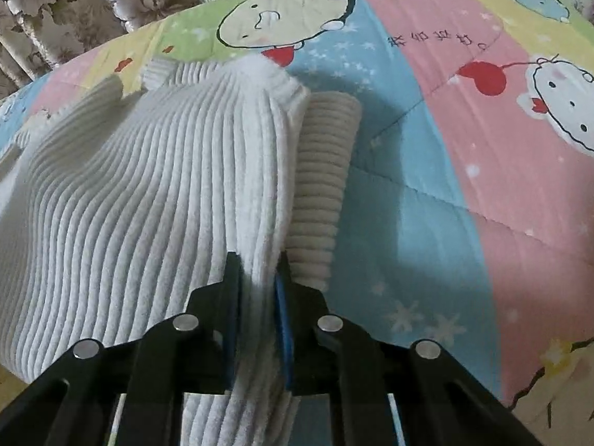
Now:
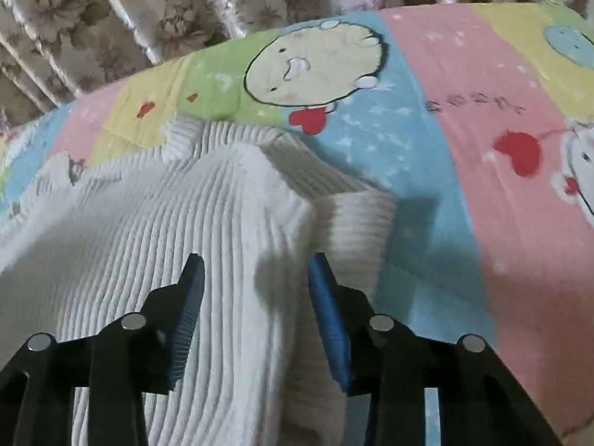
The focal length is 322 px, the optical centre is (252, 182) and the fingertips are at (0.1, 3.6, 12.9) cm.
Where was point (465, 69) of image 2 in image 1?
[429, 14]
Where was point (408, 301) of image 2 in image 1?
[380, 201]
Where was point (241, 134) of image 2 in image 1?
[214, 68]
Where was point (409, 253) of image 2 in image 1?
[378, 159]
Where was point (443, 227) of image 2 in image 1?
[410, 136]
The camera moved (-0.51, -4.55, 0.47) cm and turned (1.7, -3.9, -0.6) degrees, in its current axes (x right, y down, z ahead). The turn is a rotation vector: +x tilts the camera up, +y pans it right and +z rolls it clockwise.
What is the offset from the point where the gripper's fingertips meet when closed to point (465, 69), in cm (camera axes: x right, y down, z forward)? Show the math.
Match in image 1: (429, 14)
Lens distortion: too large to triangulate
Estimated depth ≈ 21.3 cm
Right of the camera ≈ 17.8 cm
Down from the camera ≈ -9.4 cm
From the fingertips = (right, down, depth) - fingertips = (17.8, -9.4, 21.3) - (0.1, 3.6, 12.9) = (17.7, -13.0, 8.4) cm
Between the fingers? no
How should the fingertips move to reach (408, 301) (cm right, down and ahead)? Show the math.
Match in image 1: (380, 201)
Lens distortion: too large to triangulate
Estimated depth ≈ 14.0 cm
Right of the camera ≈ 7.9 cm
Down from the camera ≈ 6.0 cm
From the fingertips = (right, down, depth) - fingertips = (7.9, 6.0, 14.0) - (0.1, 3.6, 12.9) = (7.8, 2.4, 1.1) cm
Between the fingers? no
